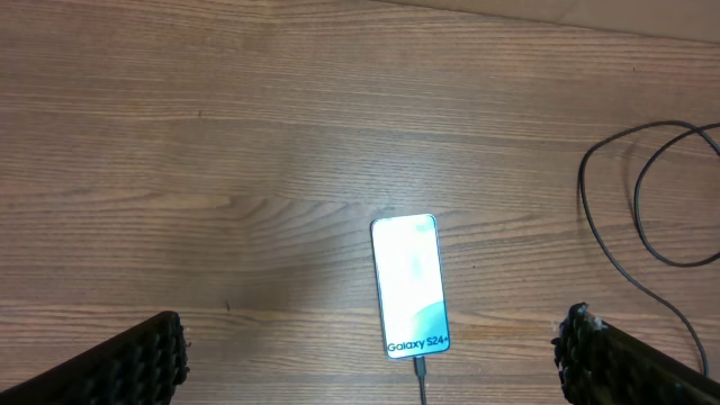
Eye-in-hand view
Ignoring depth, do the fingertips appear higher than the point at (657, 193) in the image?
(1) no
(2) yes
1

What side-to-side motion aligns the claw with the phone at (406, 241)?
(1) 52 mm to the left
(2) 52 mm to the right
2

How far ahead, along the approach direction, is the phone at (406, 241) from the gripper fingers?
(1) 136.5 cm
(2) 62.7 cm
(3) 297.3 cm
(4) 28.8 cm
4

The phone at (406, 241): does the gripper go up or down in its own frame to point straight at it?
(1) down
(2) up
1

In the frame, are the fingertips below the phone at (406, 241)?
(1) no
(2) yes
2

